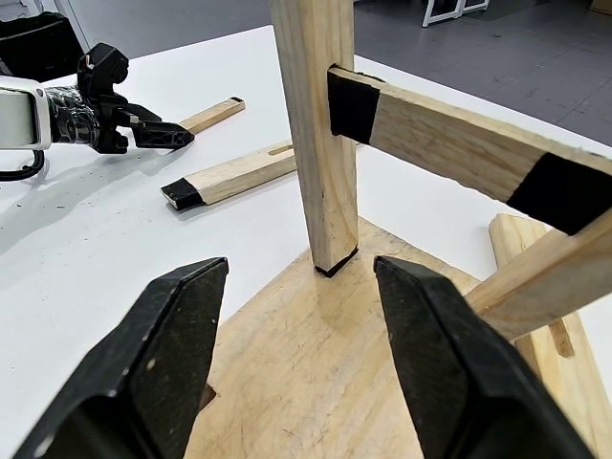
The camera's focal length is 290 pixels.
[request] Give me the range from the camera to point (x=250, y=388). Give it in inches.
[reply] From the viewpoint of this photo, point (x=250, y=388) is 6.4 in away.
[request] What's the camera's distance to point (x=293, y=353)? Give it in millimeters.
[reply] Seen from the camera, point (x=293, y=353) lies at a depth of 174 mm.
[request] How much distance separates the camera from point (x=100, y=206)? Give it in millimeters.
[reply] From the lens, point (x=100, y=206) is about 305 mm away.
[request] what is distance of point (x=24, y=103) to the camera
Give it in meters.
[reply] Relative to the camera, point (x=24, y=103) sits at a depth of 0.252 m.
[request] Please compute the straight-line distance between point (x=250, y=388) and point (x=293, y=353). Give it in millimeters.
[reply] From point (x=250, y=388) to point (x=293, y=353) it is 30 mm.
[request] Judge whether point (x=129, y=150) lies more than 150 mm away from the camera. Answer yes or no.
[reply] Yes
